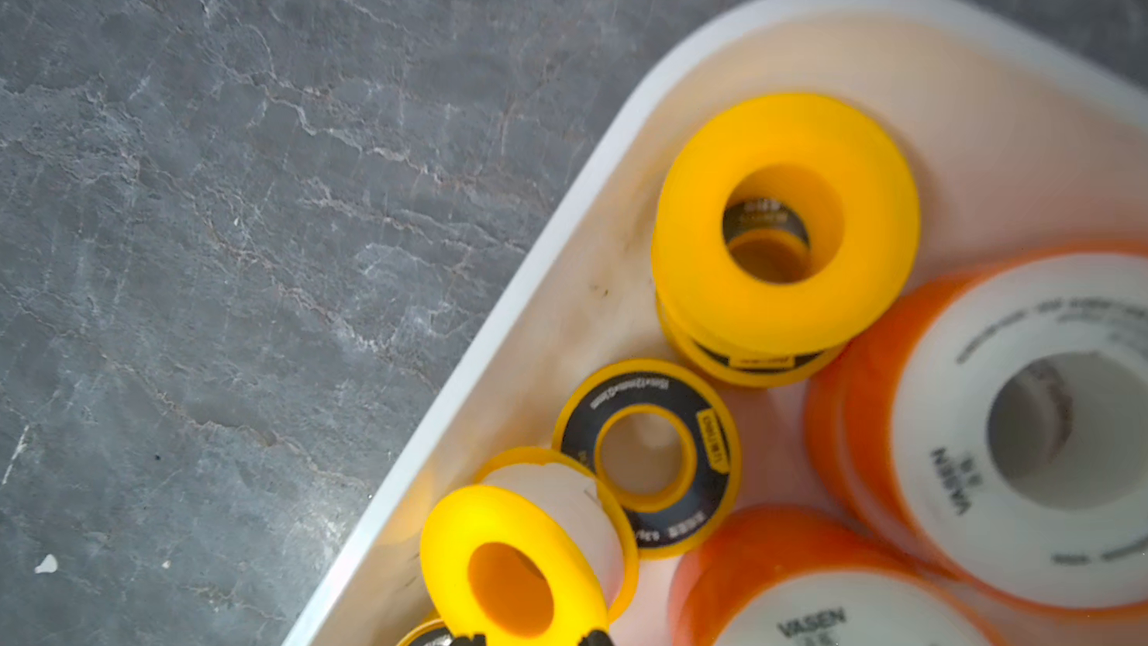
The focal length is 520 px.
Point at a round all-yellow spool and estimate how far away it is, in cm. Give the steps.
Position in the image: (525, 540)
Edge pixels: (439, 503), (613, 619)
Size in the image = sqrt((613 - 439)^2 + (619 - 503)^2) = 209 px
Physical size ≈ 5.0 cm
Distance from the camera = focal length * physical size / size in the image = 520 * 5.0 / 209 = 12.4 cm
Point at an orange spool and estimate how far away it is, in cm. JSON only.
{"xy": [1053, 407], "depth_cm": 12.7}
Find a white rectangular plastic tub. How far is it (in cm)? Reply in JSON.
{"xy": [1048, 155], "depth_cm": 10.6}
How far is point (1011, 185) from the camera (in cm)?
11.4
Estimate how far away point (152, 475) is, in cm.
20.3
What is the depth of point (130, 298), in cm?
20.6
